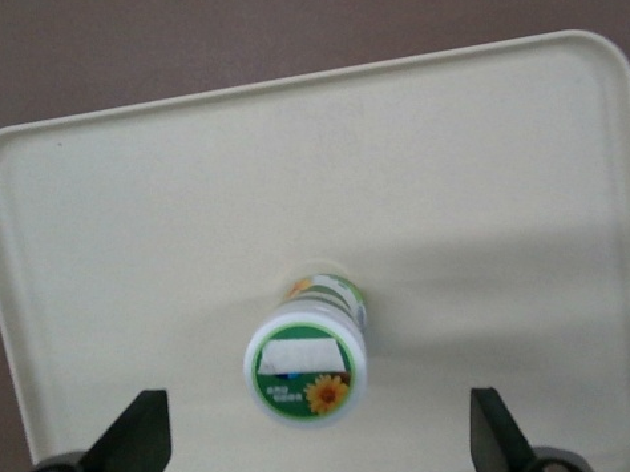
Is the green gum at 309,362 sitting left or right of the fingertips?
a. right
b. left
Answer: b
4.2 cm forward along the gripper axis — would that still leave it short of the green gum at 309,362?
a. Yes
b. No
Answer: a
